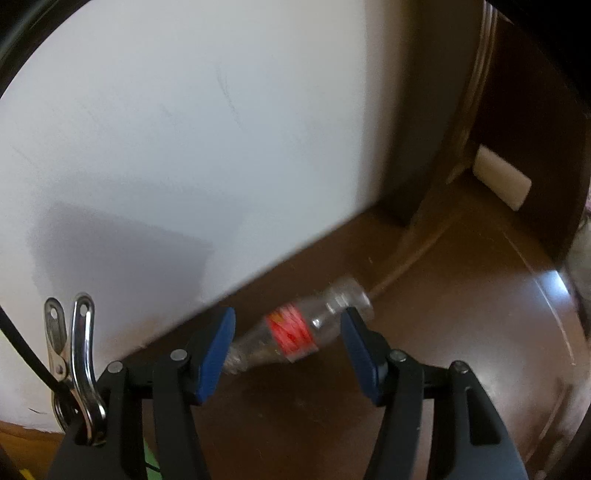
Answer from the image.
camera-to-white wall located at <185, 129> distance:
0.060 m.
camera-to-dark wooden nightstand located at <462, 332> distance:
0.114 m.
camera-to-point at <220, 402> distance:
0.115 m.
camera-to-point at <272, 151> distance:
0.088 m.
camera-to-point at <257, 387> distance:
0.119 m.
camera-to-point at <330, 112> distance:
0.088 m.
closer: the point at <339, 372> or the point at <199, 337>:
The point at <199, 337>.
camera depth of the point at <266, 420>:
0.108 m.
